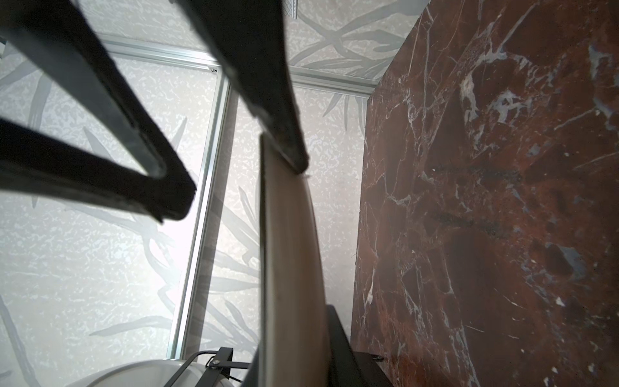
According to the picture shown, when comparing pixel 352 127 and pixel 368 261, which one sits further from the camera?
pixel 352 127

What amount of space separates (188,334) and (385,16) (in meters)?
0.751

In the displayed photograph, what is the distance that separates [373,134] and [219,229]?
1.411 feet

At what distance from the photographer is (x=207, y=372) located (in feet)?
0.845

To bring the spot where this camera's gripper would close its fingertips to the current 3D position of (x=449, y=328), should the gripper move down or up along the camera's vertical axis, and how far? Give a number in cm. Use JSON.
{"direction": "down", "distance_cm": 7.4}

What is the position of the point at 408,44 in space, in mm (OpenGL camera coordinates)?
(171, 236, -370)

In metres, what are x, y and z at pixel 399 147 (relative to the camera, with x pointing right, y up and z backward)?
(0.151, 0.071, -0.361)

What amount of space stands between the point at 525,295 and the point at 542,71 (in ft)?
0.488

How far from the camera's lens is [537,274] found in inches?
5.64

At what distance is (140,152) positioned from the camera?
0.225ft

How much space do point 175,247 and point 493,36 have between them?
0.652 metres

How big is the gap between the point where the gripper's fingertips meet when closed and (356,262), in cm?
44.4

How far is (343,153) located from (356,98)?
0.156 metres

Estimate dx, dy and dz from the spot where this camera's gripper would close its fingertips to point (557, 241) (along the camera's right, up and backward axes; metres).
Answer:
(0.155, 0.022, -0.039)

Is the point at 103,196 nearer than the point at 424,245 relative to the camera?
Yes

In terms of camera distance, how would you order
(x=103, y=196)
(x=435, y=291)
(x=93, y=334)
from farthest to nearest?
(x=93, y=334)
(x=435, y=291)
(x=103, y=196)

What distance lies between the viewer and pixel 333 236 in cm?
56.1

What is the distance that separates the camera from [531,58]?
163mm

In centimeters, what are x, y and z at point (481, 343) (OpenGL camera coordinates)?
(14.1, -11.5, -17.7)

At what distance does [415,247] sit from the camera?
0.283 metres

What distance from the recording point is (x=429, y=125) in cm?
28.3

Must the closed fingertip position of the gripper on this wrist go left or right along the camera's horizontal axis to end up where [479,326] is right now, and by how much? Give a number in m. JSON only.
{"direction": "right", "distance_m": 0.143}

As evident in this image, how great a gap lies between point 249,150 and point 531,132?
20.97 inches

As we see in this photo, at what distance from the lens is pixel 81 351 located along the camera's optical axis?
1.595 ft

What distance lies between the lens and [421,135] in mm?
297

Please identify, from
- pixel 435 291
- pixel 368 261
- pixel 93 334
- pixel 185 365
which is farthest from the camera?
pixel 93 334

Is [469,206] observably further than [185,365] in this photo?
No
